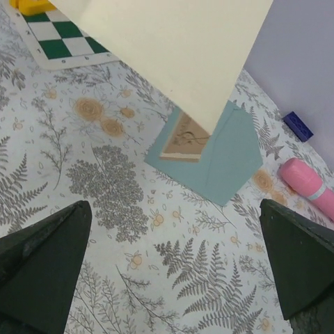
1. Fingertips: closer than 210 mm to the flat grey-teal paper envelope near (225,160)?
no
